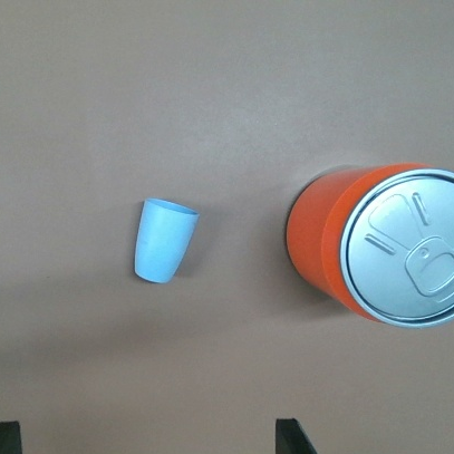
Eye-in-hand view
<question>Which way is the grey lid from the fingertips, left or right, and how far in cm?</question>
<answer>Just about 26.5 cm to the right.</answer>
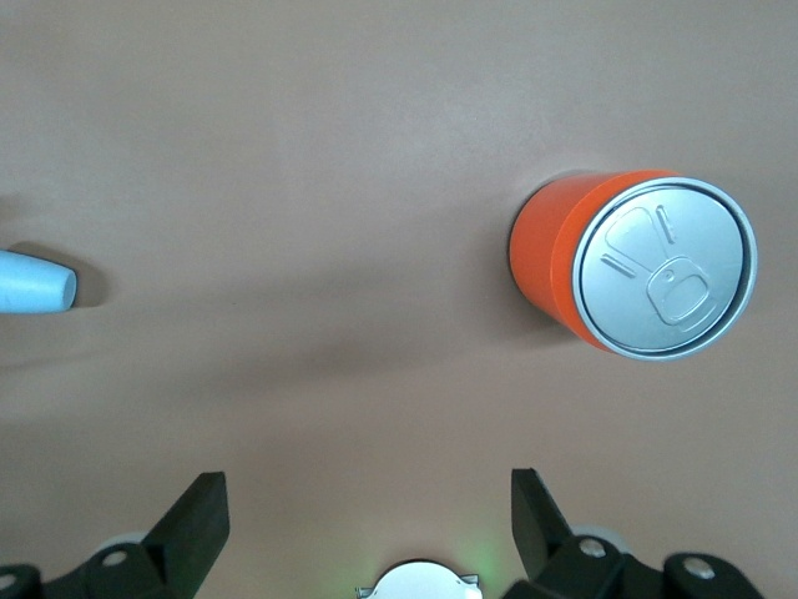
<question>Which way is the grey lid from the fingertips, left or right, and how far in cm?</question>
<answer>Just about 24.7 cm to the right.</answer>
